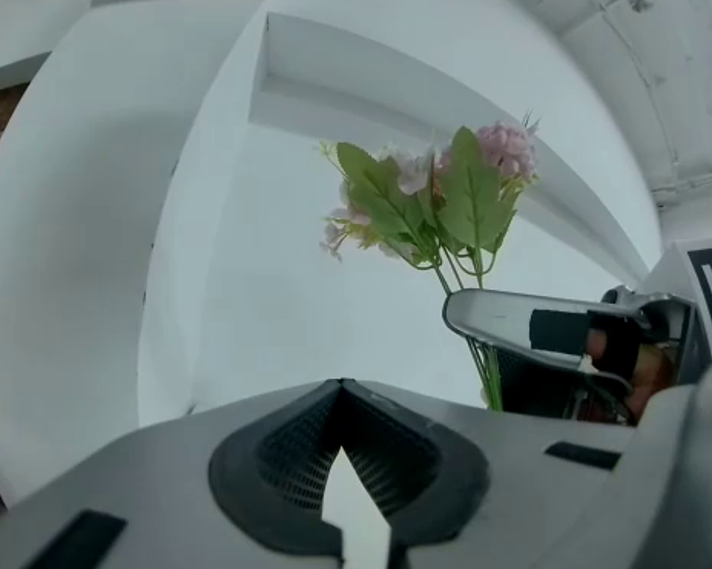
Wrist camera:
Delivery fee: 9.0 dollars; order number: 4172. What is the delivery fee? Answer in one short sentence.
The delivery fee is 9.0 dollars.
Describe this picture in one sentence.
A gripper on the right holds a bunch of pink and pale flowers with green leaves in front of a white wall, with part of another gripper in the foreground.
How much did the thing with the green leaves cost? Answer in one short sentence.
I can't tell its cost from the photo.
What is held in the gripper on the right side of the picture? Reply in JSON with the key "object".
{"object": "bunch of flowers"}
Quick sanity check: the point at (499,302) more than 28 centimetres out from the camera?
No
